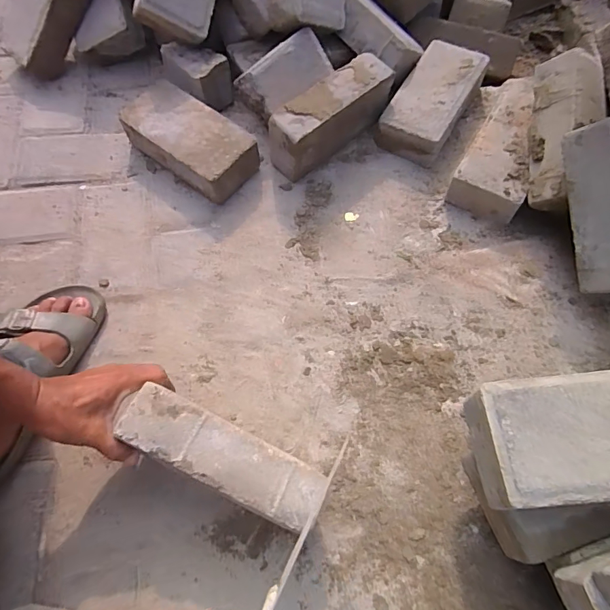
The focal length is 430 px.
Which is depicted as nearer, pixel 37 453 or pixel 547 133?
pixel 37 453

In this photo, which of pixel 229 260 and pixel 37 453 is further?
pixel 229 260

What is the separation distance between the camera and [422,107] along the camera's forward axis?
0.685 meters

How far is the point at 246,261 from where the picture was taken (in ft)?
2.128

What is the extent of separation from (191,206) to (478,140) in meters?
0.450

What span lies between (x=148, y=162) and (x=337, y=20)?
37.5 centimetres

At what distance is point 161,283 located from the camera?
2.065 feet

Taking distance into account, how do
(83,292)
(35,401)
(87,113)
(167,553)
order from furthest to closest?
1. (87,113)
2. (83,292)
3. (167,553)
4. (35,401)

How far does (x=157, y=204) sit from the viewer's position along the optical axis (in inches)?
27.01

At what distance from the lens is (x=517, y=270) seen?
630 mm

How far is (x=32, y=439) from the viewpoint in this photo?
0.519 meters

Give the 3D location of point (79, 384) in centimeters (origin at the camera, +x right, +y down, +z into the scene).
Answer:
(-21.5, 7.6, 41.2)

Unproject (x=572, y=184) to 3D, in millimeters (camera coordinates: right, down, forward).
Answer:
(343, -154, 554)

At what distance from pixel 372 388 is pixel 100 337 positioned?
37.3 cm

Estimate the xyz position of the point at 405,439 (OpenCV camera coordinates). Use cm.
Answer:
(12.7, 17.0, 54.8)

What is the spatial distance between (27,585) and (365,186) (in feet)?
2.220

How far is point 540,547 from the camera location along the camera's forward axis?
0.388 meters

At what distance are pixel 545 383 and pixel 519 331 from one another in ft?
0.736

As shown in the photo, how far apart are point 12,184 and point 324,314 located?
528mm

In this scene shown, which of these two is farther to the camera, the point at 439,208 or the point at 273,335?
the point at 439,208

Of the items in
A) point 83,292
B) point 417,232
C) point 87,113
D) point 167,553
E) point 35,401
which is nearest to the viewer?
point 35,401

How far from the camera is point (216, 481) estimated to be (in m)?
0.409

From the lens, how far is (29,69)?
2.488 feet
